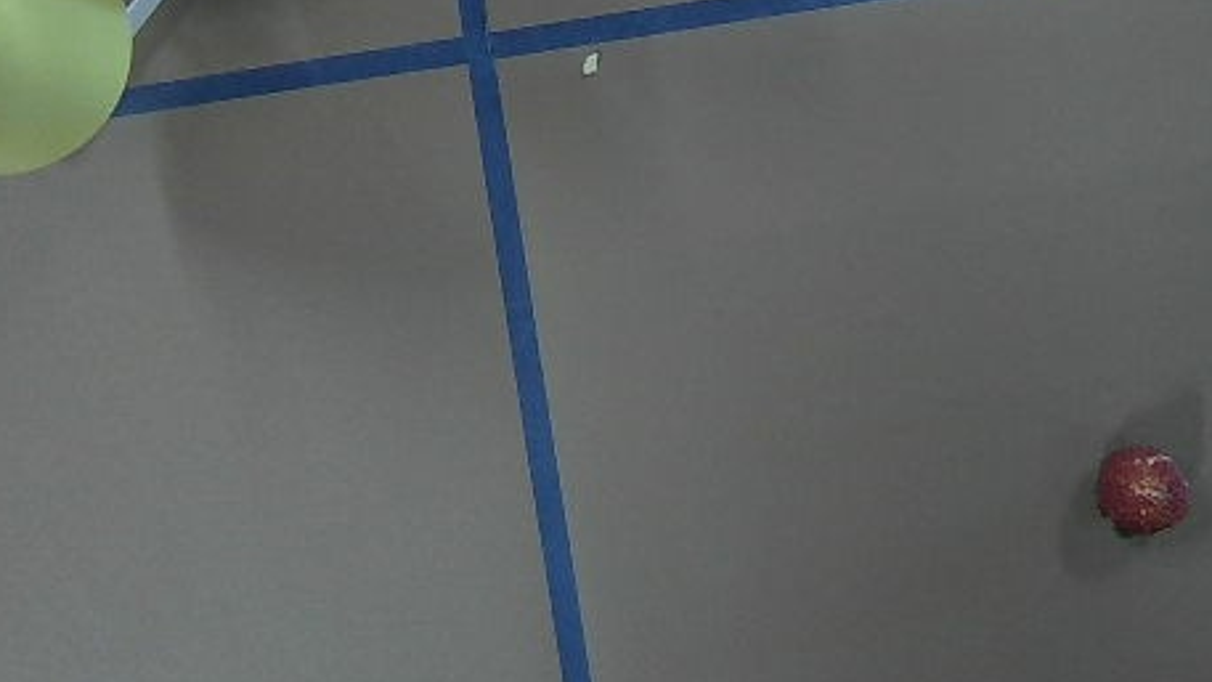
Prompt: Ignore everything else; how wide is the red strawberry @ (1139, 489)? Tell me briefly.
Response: Somewhere near 0.030 meters.

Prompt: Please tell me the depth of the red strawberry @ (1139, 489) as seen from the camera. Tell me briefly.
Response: Estimated at 0.415 meters.

